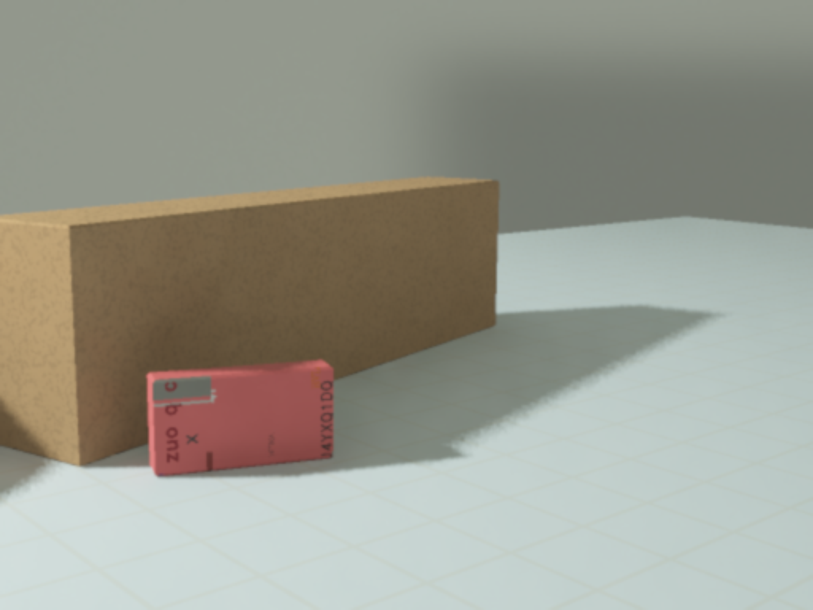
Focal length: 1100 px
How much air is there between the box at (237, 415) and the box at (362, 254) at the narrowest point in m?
0.016 m.
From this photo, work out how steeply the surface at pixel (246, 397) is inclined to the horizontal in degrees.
90°.
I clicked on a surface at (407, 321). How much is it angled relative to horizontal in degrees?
90°.
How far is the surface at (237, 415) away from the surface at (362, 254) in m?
0.124 m.
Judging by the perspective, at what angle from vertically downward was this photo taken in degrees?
80°.
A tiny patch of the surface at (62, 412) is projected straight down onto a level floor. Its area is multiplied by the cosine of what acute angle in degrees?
90°.
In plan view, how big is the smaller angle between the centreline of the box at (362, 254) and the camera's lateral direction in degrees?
57°.
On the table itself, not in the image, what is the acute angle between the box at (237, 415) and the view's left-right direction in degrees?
21°.
